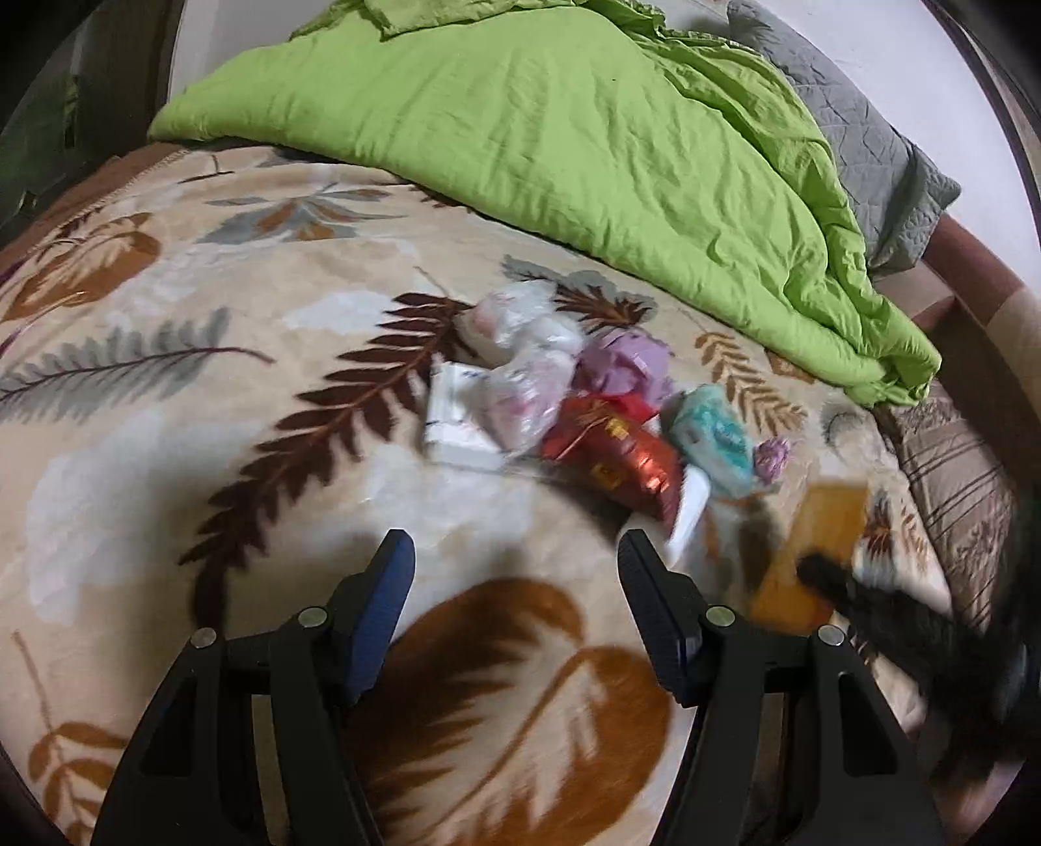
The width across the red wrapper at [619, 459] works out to 1.3 inches.
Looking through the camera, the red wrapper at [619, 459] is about 6.3 inches away.
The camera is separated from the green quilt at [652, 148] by 14.7 inches.
